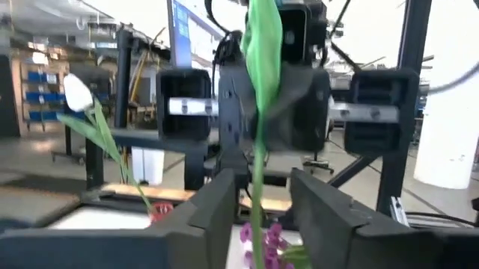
<question>From the wrist camera view, how far is the leaf at pixel <84, 128> from the fingertips, in cm? Roughly is fine.</question>
<answer>34</answer>
<question>How far is the white tulip beyond where the jaws currently end, along the gripper axis, in cm? Roughly is fine.</question>
<answer>25</answer>
<question>Is the white tulip further left than the gripper is? Reply YES or NO.</question>
<answer>YES</answer>
